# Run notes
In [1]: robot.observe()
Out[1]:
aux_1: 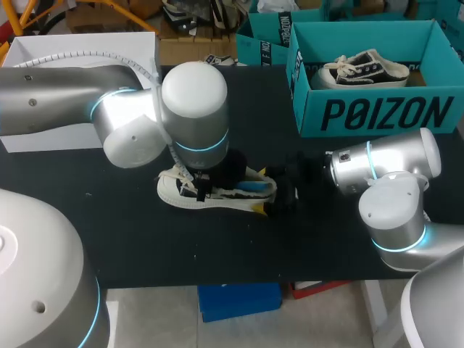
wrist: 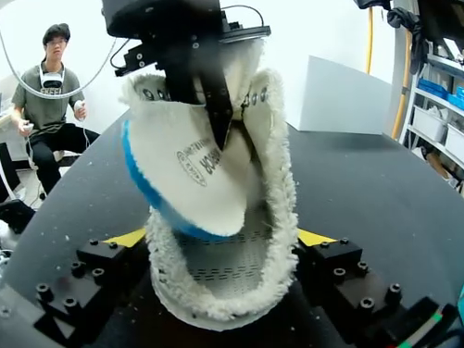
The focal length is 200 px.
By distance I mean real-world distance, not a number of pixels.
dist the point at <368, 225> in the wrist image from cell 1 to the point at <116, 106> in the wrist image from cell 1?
Taking depth into account, the point at <368, 225> in the wrist image from cell 1 and the point at <116, 106> in the wrist image from cell 1 are 172.4 centimetres apart.

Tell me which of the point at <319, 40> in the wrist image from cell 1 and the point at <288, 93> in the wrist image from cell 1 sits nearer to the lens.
From the camera's viewpoint, the closer of the point at <319, 40> in the wrist image from cell 1 and the point at <288, 93> in the wrist image from cell 1 is the point at <288, 93> in the wrist image from cell 1.

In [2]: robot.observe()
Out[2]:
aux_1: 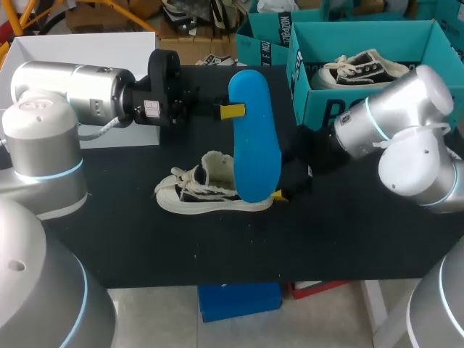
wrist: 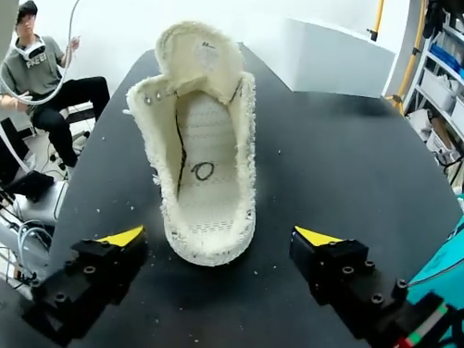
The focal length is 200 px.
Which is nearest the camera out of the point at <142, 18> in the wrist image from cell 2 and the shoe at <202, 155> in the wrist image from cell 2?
Comparing the point at <142, 18> in the wrist image from cell 2 and the shoe at <202, 155> in the wrist image from cell 2, the smaller distance from the camera belongs to the shoe at <202, 155> in the wrist image from cell 2.

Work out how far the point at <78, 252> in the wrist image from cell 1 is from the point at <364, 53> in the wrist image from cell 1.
The 3D distance between the point at <78, 252> in the wrist image from cell 1 and the point at <364, 53> in the wrist image from cell 1 comes to 214.8 centimetres.

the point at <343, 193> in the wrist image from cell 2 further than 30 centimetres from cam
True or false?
false

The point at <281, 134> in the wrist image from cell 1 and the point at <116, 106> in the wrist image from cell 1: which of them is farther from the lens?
Between the point at <281, 134> in the wrist image from cell 1 and the point at <116, 106> in the wrist image from cell 1, the more distant from the lens is the point at <116, 106> in the wrist image from cell 1.

